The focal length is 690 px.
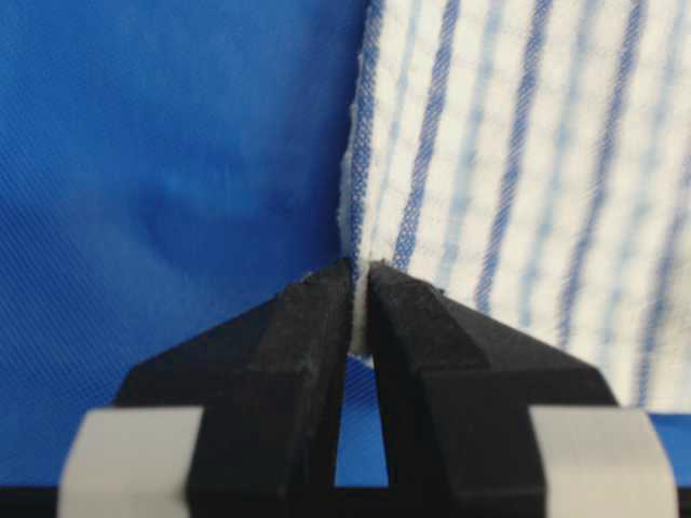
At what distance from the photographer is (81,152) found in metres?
0.178

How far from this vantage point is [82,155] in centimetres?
17.8

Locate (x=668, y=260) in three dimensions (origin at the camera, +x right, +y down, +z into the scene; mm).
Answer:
(100, 2, 203)

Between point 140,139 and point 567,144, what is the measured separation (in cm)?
11.9

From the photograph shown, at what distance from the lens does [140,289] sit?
0.180 m

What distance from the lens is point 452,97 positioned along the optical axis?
19.3 cm

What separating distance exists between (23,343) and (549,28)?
0.547ft

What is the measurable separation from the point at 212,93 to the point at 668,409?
16.1 cm

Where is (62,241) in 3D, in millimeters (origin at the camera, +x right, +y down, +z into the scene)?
(-70, -3, 177)

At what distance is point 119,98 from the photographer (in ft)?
0.586

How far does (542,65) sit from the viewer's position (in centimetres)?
19.5

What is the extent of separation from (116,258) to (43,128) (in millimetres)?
38

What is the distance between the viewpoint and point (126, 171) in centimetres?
17.9

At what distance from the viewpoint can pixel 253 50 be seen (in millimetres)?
184

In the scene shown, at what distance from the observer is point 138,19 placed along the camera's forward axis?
17.9cm

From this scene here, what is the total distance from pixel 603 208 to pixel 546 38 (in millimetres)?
51

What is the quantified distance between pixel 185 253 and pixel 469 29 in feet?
0.329

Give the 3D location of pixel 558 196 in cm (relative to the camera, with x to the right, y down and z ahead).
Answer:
(6.4, -1.6, 19.6)
